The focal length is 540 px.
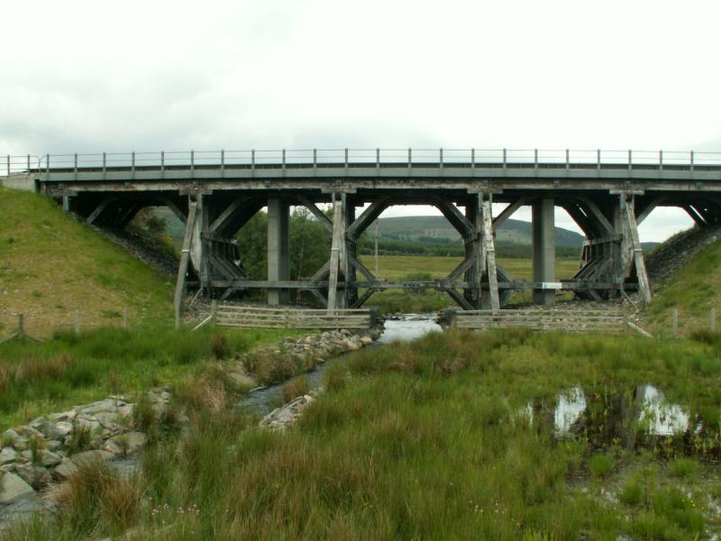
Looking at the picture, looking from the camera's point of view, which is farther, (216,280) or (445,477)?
(216,280)

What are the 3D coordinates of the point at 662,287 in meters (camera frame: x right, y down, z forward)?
(14.59, 0.80, 25.83)

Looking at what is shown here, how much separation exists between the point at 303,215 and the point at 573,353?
38031 millimetres

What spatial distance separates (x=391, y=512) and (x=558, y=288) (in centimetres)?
2287

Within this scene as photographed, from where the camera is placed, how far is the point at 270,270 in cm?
2730

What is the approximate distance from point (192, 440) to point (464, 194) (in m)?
22.5

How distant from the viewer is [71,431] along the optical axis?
8.11m

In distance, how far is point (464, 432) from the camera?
761cm

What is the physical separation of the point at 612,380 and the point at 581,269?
20.2 metres

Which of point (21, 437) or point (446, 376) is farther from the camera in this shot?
point (446, 376)

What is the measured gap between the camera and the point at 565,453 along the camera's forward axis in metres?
7.30

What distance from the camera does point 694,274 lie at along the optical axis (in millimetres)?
25016

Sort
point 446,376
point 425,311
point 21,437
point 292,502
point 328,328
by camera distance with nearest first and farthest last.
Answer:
point 292,502 → point 21,437 → point 446,376 → point 328,328 → point 425,311

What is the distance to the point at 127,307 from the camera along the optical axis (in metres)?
23.1

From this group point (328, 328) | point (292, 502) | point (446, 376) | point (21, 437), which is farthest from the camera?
point (328, 328)

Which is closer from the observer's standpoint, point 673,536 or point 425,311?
point 673,536

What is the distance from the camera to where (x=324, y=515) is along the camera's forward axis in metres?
4.79

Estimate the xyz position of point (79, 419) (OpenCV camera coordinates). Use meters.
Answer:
(-4.48, 2.38, 8.54)

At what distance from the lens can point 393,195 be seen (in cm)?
2678

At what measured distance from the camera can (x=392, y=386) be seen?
10312 millimetres

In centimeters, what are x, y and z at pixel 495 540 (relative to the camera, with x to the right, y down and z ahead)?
(113, 226, 448)

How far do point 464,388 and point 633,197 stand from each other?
61.9ft

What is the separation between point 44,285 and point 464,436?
21848 millimetres
